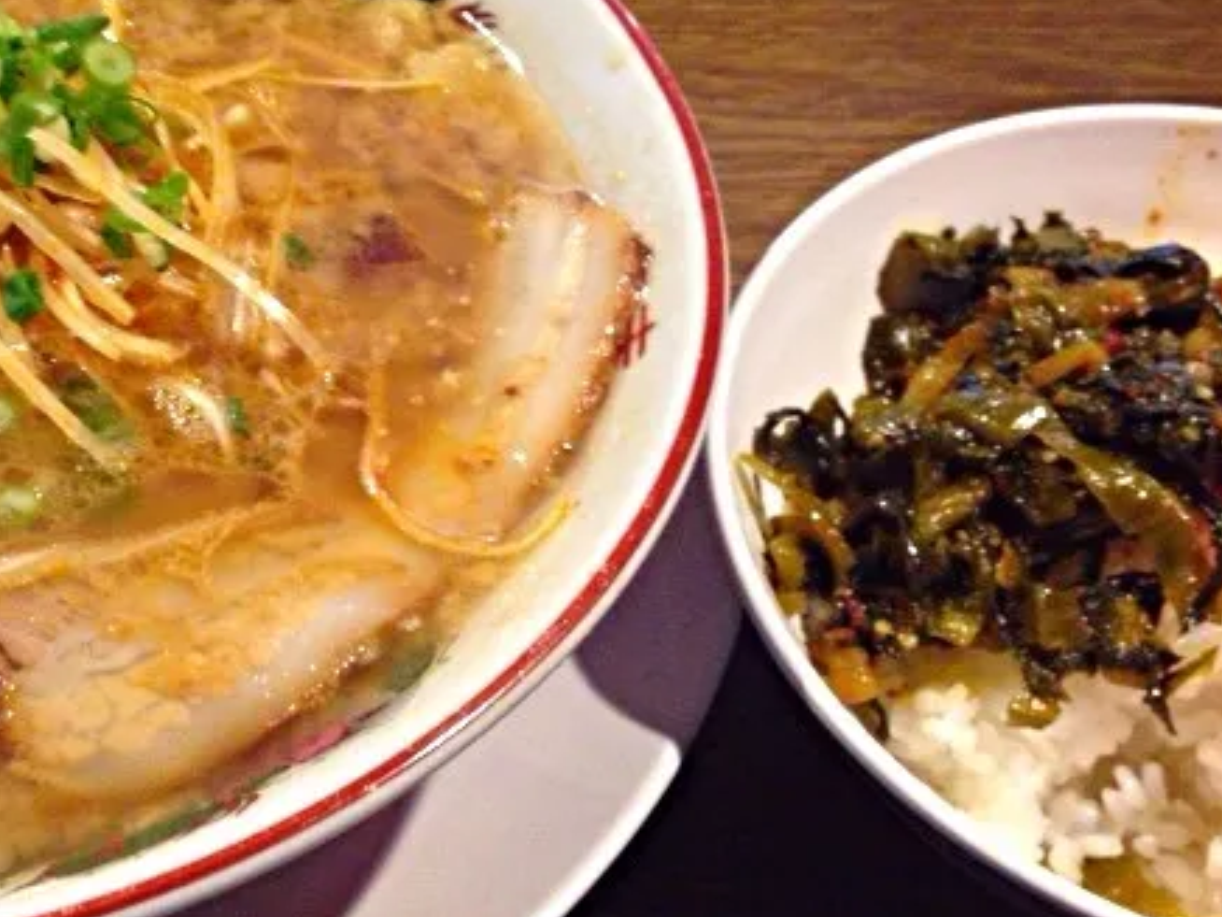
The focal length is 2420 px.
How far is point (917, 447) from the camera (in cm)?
30.5
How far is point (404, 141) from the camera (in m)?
0.319
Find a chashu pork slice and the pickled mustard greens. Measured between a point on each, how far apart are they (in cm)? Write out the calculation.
Chashu pork slice: at (309, 576), depth ≈ 26.7 cm
Pickled mustard greens: at (1027, 466), depth ≈ 30.1 cm
Difference across the image ≈ 8.7 cm
Depth difference = 30.1 - 26.7 = 3.4 cm
Distance = √(difference across the image² + depth difference²) = √(8.7² + 3.4²) = 9.3 cm
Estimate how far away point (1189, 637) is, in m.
0.305
